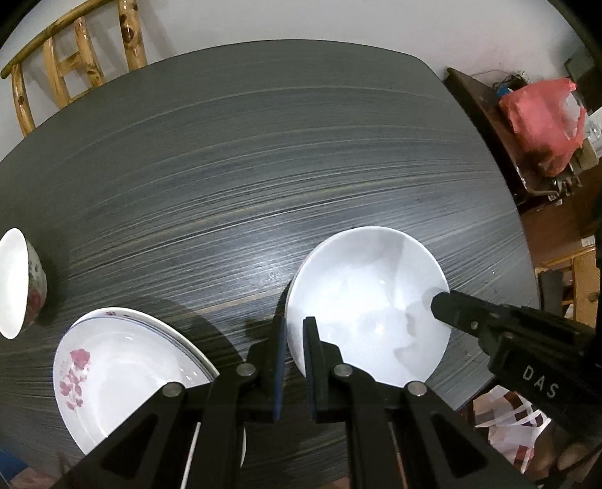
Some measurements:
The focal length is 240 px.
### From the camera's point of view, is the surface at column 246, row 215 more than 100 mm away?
yes

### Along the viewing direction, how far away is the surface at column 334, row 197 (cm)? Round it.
The camera is 23 cm from the surface at column 334, row 197.

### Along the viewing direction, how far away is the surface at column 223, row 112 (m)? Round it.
Somewhere near 0.23 m.

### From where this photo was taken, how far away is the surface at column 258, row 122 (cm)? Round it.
24 cm, roughly.

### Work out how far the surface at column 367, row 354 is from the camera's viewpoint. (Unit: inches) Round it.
Roughly 6 in from the viewpoint.

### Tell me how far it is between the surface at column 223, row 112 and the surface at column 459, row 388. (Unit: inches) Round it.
They're about 17 in apart.

